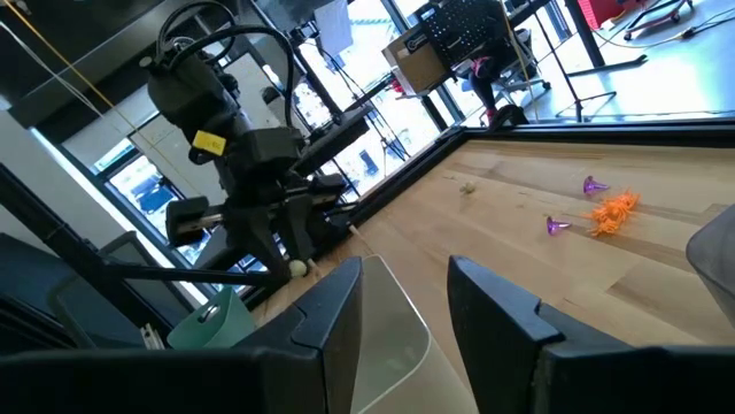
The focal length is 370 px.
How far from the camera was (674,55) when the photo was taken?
2.429m

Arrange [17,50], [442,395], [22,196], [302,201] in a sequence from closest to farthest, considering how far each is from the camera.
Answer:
[442,395]
[302,201]
[22,196]
[17,50]

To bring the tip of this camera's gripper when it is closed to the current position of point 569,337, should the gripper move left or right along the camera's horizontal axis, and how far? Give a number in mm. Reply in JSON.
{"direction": "right", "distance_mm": 22}

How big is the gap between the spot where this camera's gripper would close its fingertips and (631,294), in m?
0.247

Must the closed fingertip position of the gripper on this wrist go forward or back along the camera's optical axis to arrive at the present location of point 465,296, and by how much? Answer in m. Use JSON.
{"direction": "back", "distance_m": 0.020}

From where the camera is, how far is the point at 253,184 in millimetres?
368

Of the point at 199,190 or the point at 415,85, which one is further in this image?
the point at 199,190

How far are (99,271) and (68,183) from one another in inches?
130.24

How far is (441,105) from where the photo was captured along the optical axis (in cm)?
304.2

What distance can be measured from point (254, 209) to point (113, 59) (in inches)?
155.08

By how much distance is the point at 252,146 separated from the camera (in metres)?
0.339

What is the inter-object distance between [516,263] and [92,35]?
4182 millimetres

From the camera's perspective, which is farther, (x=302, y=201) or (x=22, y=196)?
(x=22, y=196)

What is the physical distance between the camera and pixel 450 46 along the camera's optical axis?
2279mm

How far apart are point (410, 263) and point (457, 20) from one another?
2188 millimetres

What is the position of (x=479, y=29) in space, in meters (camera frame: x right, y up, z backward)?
(0.651, 1.106, -2.302)

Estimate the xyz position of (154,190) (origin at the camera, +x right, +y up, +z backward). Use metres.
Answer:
(-2.068, 0.162, -3.474)

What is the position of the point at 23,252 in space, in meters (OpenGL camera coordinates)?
(-2.736, -0.349, -2.869)

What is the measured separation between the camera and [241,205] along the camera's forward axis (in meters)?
0.355

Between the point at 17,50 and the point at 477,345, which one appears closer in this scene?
the point at 477,345

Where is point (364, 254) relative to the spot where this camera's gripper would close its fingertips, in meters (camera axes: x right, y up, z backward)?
(-0.027, -0.061, -0.523)

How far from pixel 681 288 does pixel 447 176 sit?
46.4 centimetres

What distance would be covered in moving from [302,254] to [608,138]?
0.392m

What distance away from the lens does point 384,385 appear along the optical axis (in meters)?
0.349

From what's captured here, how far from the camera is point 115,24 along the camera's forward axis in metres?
3.252

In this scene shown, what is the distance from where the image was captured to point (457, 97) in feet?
10.914

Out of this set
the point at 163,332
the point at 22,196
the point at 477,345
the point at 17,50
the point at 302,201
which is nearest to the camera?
the point at 477,345
